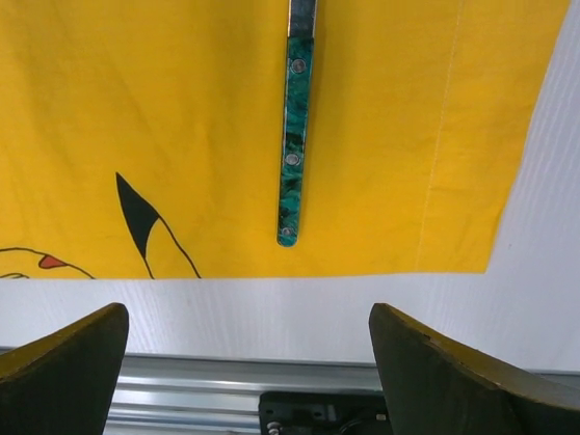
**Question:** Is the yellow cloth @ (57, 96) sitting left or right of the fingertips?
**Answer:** From what I can see, left.

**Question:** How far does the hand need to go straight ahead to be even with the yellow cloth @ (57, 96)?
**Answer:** Approximately 0.118 metres.

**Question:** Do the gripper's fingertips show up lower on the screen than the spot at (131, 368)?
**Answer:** No.

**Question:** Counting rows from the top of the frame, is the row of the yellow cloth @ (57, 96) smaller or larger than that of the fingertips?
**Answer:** The row number is smaller for the yellow cloth @ (57, 96).

